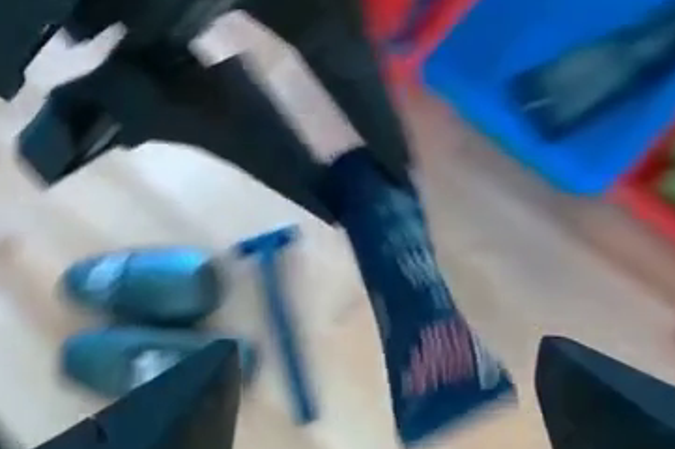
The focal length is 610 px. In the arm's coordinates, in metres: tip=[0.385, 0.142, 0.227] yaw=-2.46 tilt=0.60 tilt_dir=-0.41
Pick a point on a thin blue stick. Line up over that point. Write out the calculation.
Thin blue stick: at (283, 317)
Going straight down, the gripper lands at: (462, 372)
Offset right in the image ≈ -0.120 m
Offset up in the image ≈ 0.032 m
Image right, in the arm's axes = (cos(yaw), sin(yaw)) = (cos(-2.46), sin(-2.46)) = (-0.777, -0.630)
Image up, in the arm's axes = (-sin(yaw), cos(yaw)) = (0.630, -0.777)
Move = offset right × image right + offset up × image up = -0.120 × (-0.777, -0.630) + 0.032 × (0.630, -0.777) = (0.113, 0.051) m
Target = tip + move = (0.385, 0.142) + (0.113, 0.051) = (0.498, 0.193) m
Distance to move = √(0.113² + 0.051²) = 0.124 m
Lined up already (within 0.02 m)? 0.124 ≥ 0.02, so no
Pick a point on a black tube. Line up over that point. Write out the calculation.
Black tube: at (619, 49)
Going straight down, the gripper lands at: (462, 372)
Offset right in the image ≈ 0.073 m
Offset up in the image ≈ 0.169 m
Image right, in the arm's axes = (cos(yaw), sin(yaw)) = (cos(-2.46), sin(-2.46)) = (-0.777, -0.630)
Image up, in the arm's axes = (-sin(yaw), cos(yaw)) = (0.630, -0.777)
Move = offset right × image right + offset up × image up = 0.073 × (-0.777, -0.630) + 0.169 × (0.630, -0.777) = (0.050, -0.177) m
Target = tip + move = (0.385, 0.142) + (0.050, -0.177) = (0.435, -0.035) m
Distance to move = √(0.050² + (-0.177)²) = 0.184 m
Lined up already (within 0.02 m)? 0.184 ≥ 0.02, so no
